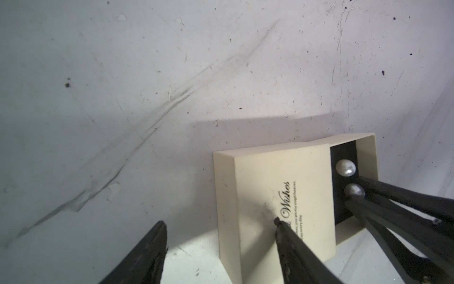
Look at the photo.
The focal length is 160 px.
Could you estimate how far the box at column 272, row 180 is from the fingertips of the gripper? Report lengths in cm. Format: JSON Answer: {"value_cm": 4.0}
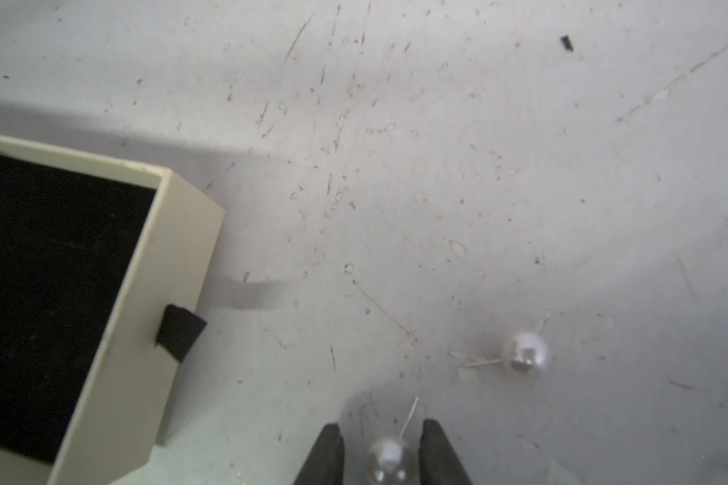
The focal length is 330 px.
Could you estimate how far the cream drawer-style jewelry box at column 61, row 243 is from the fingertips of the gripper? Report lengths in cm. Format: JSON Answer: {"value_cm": 10.7}
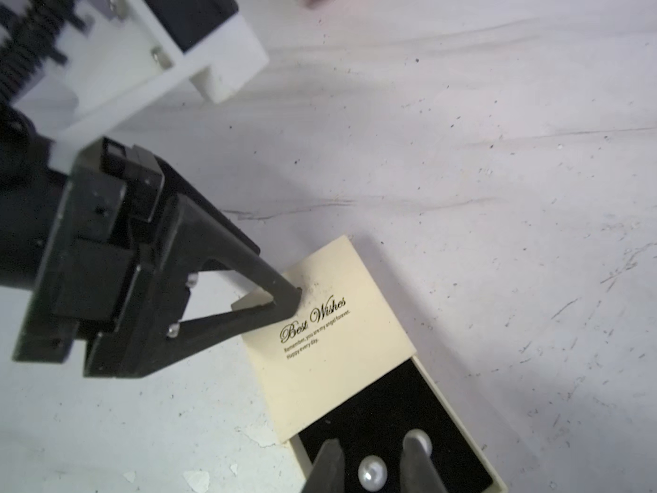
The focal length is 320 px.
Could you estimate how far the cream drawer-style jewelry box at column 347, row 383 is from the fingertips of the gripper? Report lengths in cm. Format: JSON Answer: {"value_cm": 6.7}
